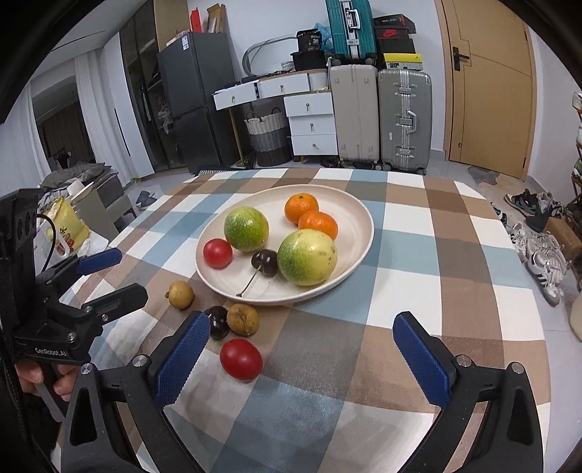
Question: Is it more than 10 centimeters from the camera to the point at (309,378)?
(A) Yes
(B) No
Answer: A

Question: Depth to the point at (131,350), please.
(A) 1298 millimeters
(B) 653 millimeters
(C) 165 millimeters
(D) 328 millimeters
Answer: C

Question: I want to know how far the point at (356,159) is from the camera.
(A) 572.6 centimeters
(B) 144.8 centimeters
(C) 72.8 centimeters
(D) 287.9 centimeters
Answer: B

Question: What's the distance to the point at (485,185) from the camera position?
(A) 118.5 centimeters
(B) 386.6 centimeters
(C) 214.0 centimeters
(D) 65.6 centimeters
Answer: A

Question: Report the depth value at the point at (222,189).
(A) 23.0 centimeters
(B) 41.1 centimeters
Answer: B

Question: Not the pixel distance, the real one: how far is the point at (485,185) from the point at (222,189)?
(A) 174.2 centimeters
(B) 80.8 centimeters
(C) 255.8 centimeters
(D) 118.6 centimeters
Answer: A

